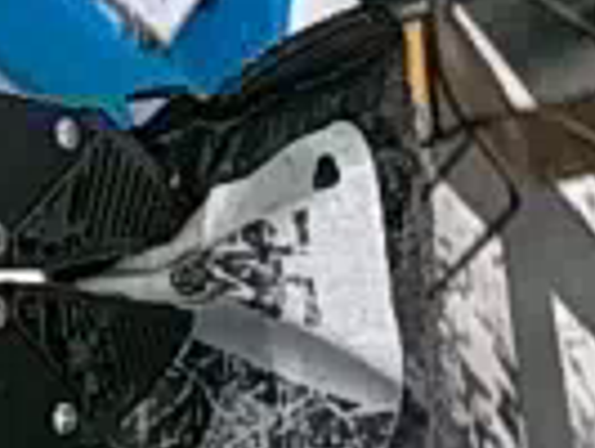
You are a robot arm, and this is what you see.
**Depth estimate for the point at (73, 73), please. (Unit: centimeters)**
44.7 cm

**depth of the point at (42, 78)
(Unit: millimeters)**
454 mm

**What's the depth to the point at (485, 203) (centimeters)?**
307.5 cm

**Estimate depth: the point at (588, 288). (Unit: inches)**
149.8 in

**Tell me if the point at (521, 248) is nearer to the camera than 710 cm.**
yes

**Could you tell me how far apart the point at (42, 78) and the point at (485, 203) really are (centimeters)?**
271.6 cm

